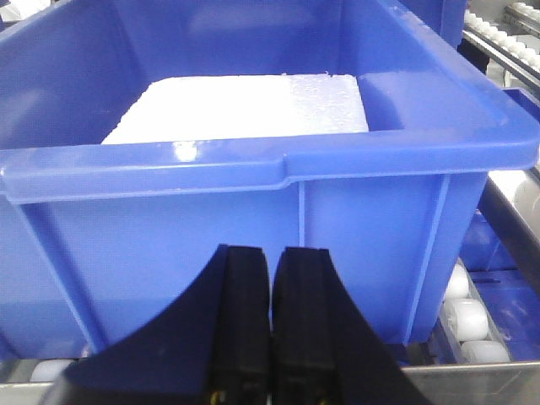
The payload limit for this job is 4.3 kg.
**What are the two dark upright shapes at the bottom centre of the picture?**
The gripper's fingers

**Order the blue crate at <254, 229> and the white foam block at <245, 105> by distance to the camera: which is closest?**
the blue crate

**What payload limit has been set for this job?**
The payload limit is 4.3 kg.

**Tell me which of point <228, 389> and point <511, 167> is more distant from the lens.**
point <511, 167>

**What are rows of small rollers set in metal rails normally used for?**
They let boxes and bins slide along easily.

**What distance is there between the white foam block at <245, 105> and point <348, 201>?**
approximately 25.2 cm

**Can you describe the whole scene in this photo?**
A large blue plastic container with a thick rim sits on a surface fitted with small white rollers, and a white item is visible inside it. Dark gripper fingers reach in from the bottom of the view, in front of the container's near wall.

